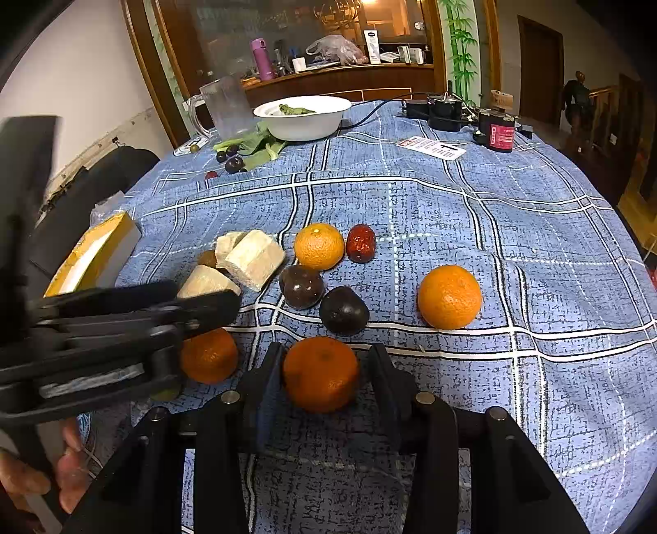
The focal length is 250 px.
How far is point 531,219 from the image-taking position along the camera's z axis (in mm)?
163

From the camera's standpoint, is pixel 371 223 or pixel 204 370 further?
pixel 371 223

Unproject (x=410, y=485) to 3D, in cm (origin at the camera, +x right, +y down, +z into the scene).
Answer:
(3.8, 9.0, 8.0)

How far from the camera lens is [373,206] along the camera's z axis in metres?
0.205

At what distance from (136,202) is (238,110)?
259 millimetres

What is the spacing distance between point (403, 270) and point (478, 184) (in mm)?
150

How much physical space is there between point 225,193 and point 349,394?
247 mm

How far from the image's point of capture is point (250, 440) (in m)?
0.062

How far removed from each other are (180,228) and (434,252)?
0.872 feet

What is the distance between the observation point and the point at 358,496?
0.082 metres

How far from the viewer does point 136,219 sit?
27.5cm

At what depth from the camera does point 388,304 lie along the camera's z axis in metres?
0.145

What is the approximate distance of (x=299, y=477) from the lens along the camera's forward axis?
0.301 ft

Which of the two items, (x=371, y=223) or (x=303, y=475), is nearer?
(x=303, y=475)

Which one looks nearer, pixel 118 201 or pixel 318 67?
pixel 118 201

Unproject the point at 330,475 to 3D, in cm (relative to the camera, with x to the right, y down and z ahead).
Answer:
(0.3, 8.8, 9.1)

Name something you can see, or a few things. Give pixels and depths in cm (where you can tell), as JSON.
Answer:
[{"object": "yellow-rimmed white box", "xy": [97, 259]}, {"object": "white bowl", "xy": [304, 117], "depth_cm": 28.6}, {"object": "blue checked tablecloth", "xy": [513, 230], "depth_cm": 15.8}, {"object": "card", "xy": [431, 147], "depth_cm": 27.6}, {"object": "red date", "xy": [360, 243], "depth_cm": 16.1}, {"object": "clear jug", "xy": [228, 109]}]

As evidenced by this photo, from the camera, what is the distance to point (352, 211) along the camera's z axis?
8.32 inches
